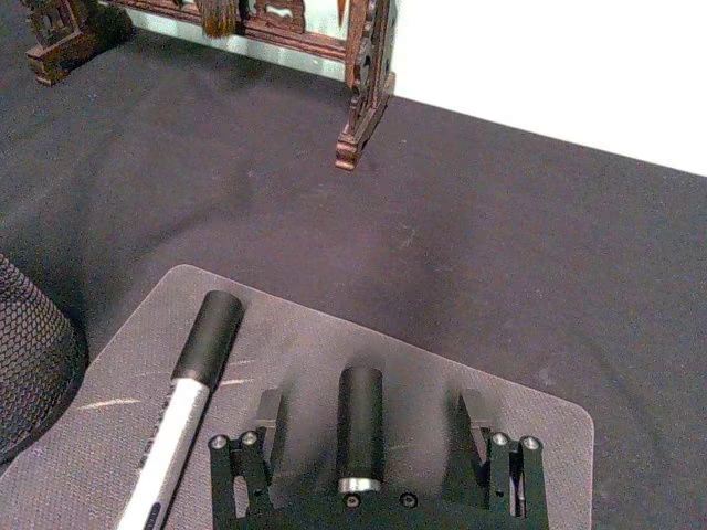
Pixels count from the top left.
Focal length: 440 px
1. How far is the surface at x=46, y=254 located from the surface at x=169, y=180?
approx. 0.083 metres
2. The surface at x=493, y=331 and the surface at x=92, y=315: distance?
approx. 0.208 metres
3. Tell me how far it is between the surface at x=80, y=277 and the surface at x=38, y=247.
approx. 0.037 metres
4. I'm checking: the surface at x=38, y=247 further than 0.58 metres from the camera? (yes/no)
no
5. Which is at less depth: the surface at x=612, y=460 or the surface at x=92, y=315?
the surface at x=612, y=460
6. Determine whether the surface at x=80, y=277 is positioned at a distance of less than 0.1 metres from the camera. (yes/no)
no
7. Which of the surface at x=169, y=180 or the surface at x=46, y=254 is the shorter distance from the camera?
the surface at x=46, y=254
